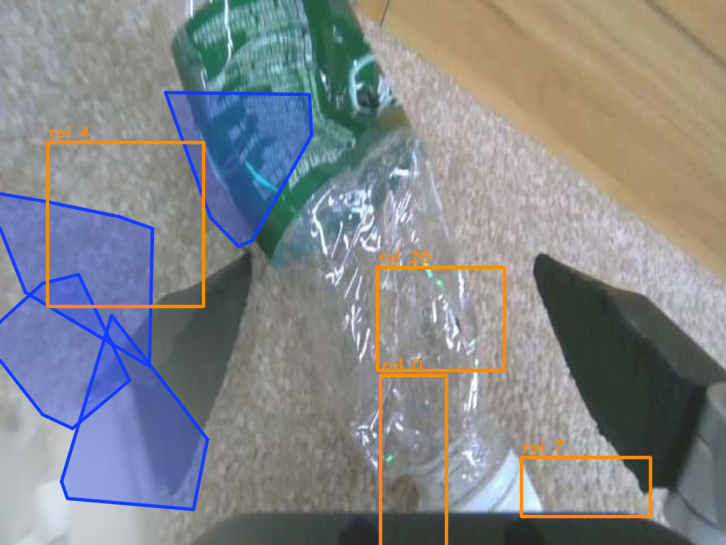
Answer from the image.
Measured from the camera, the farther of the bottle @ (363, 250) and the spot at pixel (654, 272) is the spot at pixel (654, 272).
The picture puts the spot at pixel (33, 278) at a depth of 10.5 cm.
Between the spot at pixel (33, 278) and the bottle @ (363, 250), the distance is 9.5 cm.
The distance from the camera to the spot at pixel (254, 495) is 10.4 cm.
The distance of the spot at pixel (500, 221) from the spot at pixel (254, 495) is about 14.6 cm.
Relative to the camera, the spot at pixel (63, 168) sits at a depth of 12.0 cm.
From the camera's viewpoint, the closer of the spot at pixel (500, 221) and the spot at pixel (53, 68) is the spot at pixel (53, 68).
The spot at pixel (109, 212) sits 12.0 cm from the camera.
